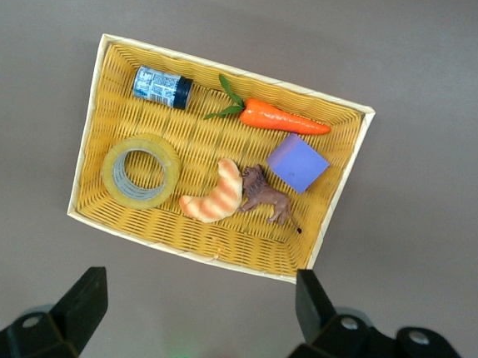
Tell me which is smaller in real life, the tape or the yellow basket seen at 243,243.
the tape
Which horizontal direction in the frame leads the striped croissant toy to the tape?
left
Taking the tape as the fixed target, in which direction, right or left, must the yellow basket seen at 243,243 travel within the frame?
left
